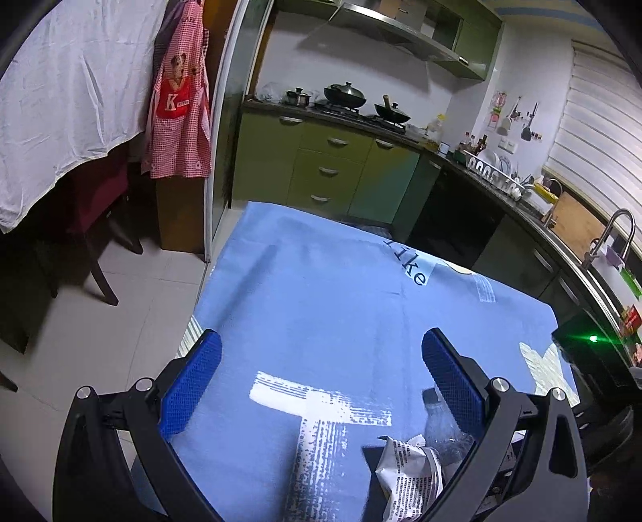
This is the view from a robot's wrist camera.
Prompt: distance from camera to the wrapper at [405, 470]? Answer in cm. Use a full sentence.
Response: From the viewpoint of this photo, the wrapper at [405, 470] is 13.3cm away.

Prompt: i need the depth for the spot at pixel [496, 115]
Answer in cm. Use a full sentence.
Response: The spot at pixel [496, 115] appears at a camera distance of 137.7cm.

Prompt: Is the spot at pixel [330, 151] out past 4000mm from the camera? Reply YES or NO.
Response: NO

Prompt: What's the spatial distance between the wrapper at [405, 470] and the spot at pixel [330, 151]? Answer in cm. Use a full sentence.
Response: distance from the wrapper at [405, 470] to the spot at pixel [330, 151] is roughly 169.6cm

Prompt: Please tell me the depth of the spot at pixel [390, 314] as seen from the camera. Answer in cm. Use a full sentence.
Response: The z-distance from the camera to the spot at pixel [390, 314] is 28.0cm.

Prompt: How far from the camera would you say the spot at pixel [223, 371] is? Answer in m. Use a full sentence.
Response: The depth of the spot at pixel [223, 371] is 0.183m.

